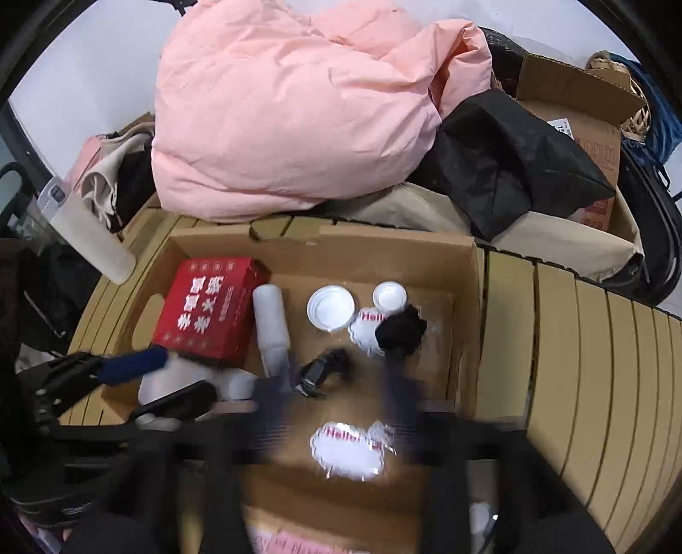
The small white lid at pixel (330, 304) is approximately 4.2cm in width.
Measured in 3D, the distance from the black cloth at pixel (503, 164) to the big pink blanket at pixel (280, 110) is 22.8cm.
